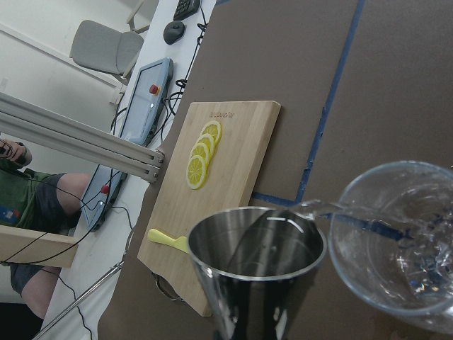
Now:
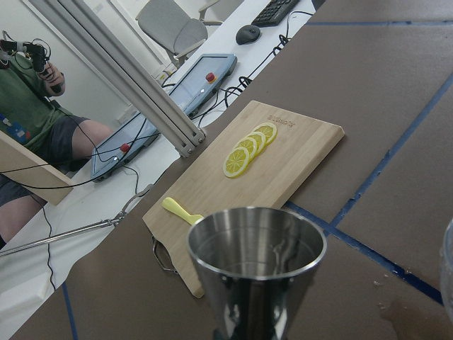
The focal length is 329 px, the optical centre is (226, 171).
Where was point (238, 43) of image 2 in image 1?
[169, 43]
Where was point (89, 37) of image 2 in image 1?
[6, 118]
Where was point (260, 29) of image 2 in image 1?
[183, 21]
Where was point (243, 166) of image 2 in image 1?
[203, 173]
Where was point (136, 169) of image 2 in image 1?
[123, 205]
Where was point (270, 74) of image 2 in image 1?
[199, 69]
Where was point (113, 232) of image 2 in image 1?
[120, 278]
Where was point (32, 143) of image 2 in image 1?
[24, 219]
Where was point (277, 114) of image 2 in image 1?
[216, 109]
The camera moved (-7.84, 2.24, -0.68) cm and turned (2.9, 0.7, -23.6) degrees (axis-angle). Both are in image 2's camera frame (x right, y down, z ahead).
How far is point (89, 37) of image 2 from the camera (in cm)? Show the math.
In image 1: (6, 118)
Lens distortion: small
Without the rotation = (6, 118) rotated by (-2.9, -0.7, 23.6) degrees = (39, 50)
Parallax in x = 39 - 89 = -50 px
Pixels from centre = 39 - 226 = -187 px
Depth = (focal length * move right - pixels from centre * move ahead) / parallax = (329 * (-7.84) - (-187) * (-0.68)) / (-50) = (-2579.36 - 127.16) / (-50) = -2706.52 / (-50) = 54.1 cm
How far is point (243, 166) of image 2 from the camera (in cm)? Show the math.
In image 1: (203, 173)
Lens distortion: small
Without the rotation = (203, 173) rotated by (-2.9, -0.7, 23.6) degrees = (197, 179)
Parallax in x = 197 - 243 = -46 px
Pixels from centre = 197 - 226 = -29 px
Depth = (focal length * move right - pixels from centre * move ahead) / parallax = (329 * (-7.84) - (-29) * (-0.68)) / (-46) = (-2579.36 - 19.72) / (-46) = -2599.08 / (-46) = 56.5 cm
